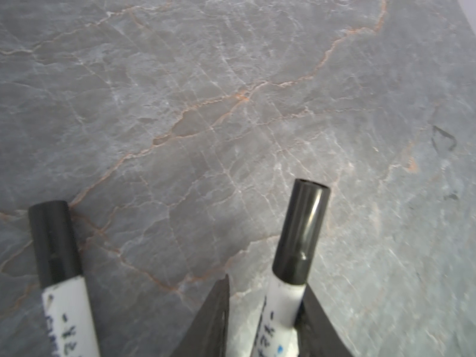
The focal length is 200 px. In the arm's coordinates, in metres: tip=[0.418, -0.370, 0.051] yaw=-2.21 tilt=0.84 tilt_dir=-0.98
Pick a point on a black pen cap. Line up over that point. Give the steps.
Black pen cap: pixel (310, 193)
Where the gripper would land: (255, 293)
Gap right in the image ≈ 0.004 m
Gap up in the image ≈ 0.035 m
Image right, in the arm's axes = (cos(yaw), sin(yaw)) = (cos(-2.21), sin(-2.21)) = (-0.597, -0.803)
Image up, in the arm's axes = (-sin(yaw), cos(yaw)) = (0.803, -0.597)
Move = gap right × image right + gap up × image up = 0.004 × (-0.597, -0.803) + 0.035 × (0.803, -0.597) = (0.026, -0.024) m
New position = tip + move = (0.418, -0.370) + (0.026, -0.024) = (0.444, -0.394) m
Distance to move = √(0.026² + (-0.024)²) = 0.035 m
Lined up already (within 0.02 m)? 0.035 ≥ 0.02, so no
